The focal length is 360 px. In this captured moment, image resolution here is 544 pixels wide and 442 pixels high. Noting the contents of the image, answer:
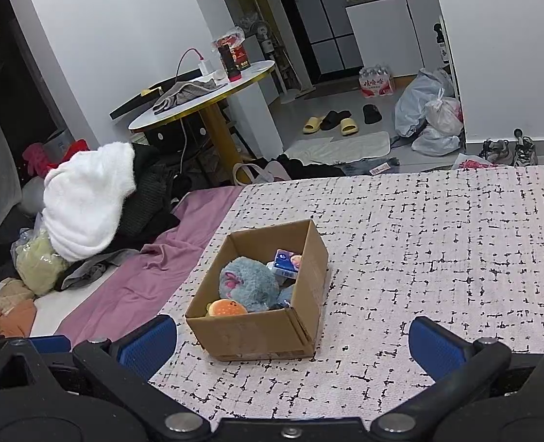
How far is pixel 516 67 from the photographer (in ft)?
3.806

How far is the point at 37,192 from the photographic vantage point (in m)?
2.197

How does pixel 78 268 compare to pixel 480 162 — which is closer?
pixel 78 268

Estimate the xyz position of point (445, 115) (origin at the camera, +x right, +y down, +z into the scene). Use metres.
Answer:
(0.796, -0.497, 1.497)

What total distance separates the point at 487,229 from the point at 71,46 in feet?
6.228

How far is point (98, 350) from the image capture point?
0.268 ft

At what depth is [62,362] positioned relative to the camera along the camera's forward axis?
8.1 cm

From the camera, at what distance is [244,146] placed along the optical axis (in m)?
2.035

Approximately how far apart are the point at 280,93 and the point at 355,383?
10.726ft

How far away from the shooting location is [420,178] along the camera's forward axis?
0.702m

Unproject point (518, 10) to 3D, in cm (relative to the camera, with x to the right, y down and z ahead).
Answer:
(95.6, -84.9, 100.4)

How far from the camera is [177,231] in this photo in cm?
94.1

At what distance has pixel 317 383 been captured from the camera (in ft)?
1.346

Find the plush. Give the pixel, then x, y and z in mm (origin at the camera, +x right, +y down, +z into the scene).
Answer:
(246, 284), at (-38, 93, 527)

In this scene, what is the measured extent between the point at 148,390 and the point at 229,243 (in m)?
0.550

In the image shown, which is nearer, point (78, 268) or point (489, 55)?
point (78, 268)

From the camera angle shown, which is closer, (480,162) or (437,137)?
(480,162)

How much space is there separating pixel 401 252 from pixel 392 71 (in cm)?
244.8
